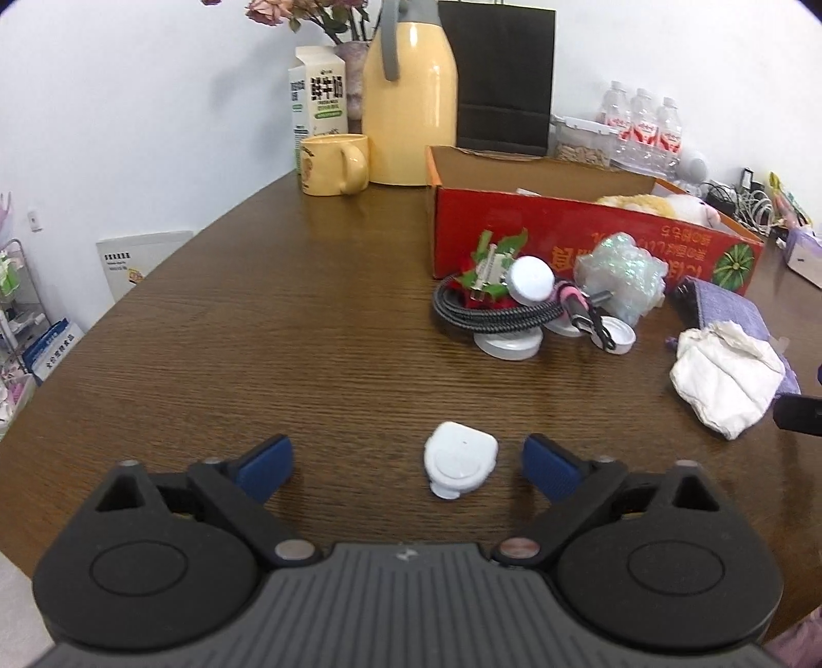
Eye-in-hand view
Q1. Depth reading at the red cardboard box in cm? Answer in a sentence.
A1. I'd estimate 24.1cm.

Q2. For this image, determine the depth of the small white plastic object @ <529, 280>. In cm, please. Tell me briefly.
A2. 21.7cm, roughly.

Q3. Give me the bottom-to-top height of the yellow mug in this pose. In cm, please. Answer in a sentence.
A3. It's 7.6cm tall.

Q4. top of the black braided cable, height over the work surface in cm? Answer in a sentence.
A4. Its top is 2.9cm up.

